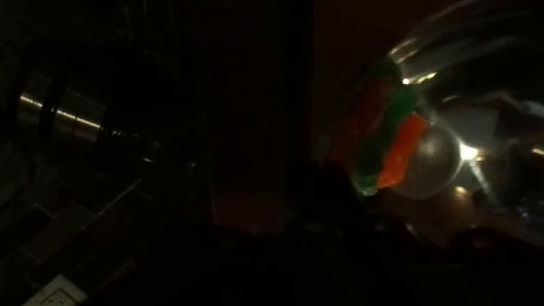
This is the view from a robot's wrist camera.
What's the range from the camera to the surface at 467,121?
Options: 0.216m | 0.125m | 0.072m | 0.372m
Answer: 0.216m
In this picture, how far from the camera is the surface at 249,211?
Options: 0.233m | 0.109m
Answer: 0.233m
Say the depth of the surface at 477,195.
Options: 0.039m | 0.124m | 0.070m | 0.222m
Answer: 0.222m
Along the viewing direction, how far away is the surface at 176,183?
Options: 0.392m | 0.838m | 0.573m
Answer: 0.838m
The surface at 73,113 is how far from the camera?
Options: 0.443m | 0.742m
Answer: 0.742m
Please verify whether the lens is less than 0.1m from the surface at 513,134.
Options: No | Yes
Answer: No
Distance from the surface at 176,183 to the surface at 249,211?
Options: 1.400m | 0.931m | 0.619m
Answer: 0.619m
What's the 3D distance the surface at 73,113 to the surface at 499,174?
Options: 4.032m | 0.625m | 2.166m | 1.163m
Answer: 0.625m
